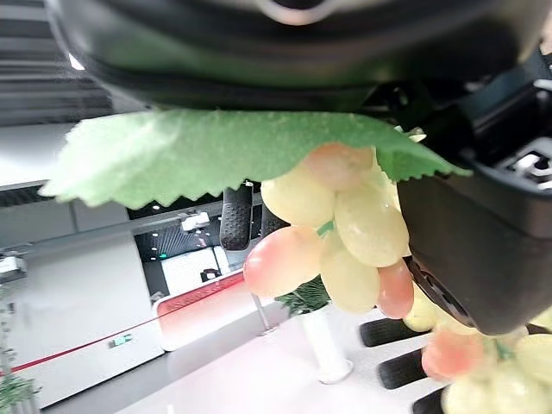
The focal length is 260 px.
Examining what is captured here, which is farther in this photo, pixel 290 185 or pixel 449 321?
pixel 449 321

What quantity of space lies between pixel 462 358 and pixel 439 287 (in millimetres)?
62

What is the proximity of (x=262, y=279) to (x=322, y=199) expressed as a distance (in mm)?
37

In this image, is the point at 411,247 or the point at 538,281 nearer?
the point at 538,281

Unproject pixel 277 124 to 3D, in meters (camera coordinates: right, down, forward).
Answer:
(-0.003, -0.020, 0.056)

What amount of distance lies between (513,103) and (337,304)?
0.260ft

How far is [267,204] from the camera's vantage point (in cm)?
9.3

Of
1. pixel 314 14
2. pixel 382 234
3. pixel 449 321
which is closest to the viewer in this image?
pixel 314 14

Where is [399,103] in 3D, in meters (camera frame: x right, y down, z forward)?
(0.024, -0.024, 0.056)

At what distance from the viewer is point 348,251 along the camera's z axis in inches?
3.53

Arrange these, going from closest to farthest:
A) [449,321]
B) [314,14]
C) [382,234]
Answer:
[314,14] → [382,234] → [449,321]

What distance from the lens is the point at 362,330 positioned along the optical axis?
184mm

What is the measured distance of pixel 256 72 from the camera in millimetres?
47

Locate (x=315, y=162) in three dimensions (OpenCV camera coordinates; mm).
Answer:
(8, -15, 75)

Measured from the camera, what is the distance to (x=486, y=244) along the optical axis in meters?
0.060

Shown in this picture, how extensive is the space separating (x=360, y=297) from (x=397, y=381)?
0.123m

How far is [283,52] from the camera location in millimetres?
44

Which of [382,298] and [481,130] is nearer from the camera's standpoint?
[481,130]

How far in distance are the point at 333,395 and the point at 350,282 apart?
1.686 meters

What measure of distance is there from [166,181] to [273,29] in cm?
3.6

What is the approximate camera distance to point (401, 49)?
4.3cm

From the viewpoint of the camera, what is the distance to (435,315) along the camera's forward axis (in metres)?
0.128

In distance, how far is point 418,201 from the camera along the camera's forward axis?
0.073m
